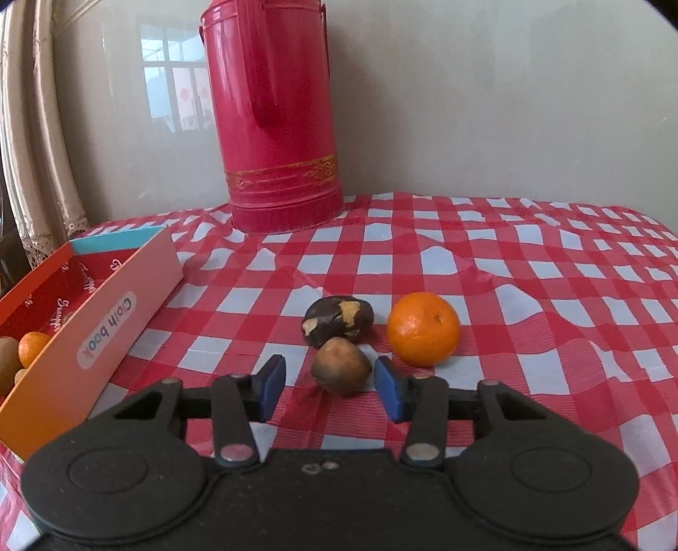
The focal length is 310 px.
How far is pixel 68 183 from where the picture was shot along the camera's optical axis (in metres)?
0.481

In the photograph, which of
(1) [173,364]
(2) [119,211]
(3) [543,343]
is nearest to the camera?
(3) [543,343]

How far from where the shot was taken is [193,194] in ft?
1.685

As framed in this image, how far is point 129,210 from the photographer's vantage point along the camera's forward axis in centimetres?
55.7

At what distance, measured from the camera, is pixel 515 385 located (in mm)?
148

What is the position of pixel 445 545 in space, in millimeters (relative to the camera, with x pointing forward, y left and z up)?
(33, -17, -38)

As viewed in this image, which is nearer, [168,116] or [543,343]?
[543,343]

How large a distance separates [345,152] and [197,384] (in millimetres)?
378

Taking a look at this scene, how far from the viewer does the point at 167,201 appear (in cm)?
53.0

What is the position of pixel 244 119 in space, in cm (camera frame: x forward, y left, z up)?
(28.8, 9.0, 17.5)

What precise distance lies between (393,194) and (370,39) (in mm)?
232

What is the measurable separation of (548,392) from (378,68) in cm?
42.6

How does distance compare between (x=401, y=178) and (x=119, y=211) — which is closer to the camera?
(x=401, y=178)

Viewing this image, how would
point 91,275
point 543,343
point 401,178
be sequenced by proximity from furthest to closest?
1. point 401,178
2. point 91,275
3. point 543,343

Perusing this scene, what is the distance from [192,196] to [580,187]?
666mm

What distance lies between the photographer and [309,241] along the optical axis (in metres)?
0.327

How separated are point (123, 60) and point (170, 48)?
12.6 centimetres

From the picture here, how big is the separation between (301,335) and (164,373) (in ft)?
0.323

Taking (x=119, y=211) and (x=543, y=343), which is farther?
(x=119, y=211)

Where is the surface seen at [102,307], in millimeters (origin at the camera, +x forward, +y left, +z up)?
(175, 157, -14)

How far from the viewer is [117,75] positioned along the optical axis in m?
0.400

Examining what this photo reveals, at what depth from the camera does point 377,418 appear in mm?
148

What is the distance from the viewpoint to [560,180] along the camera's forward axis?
1.227ft
